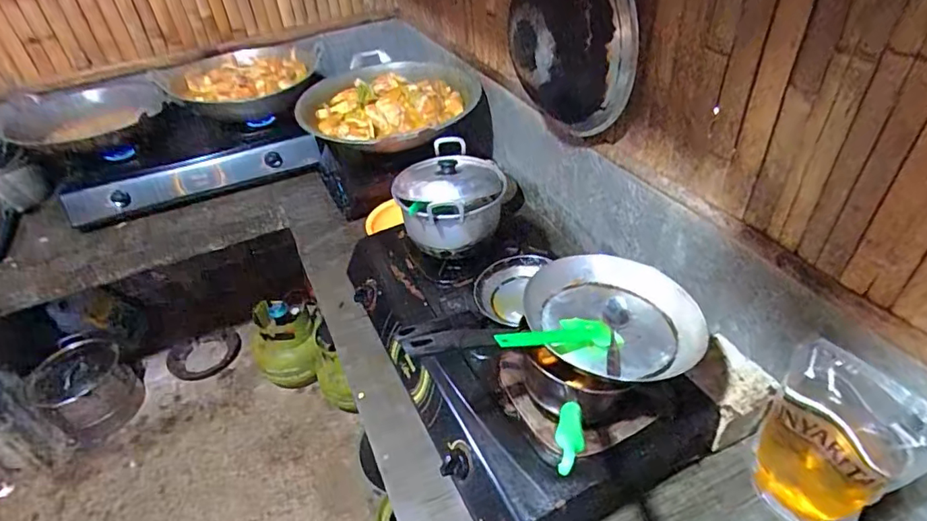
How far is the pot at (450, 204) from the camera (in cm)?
96.1
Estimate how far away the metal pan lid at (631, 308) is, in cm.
73.3
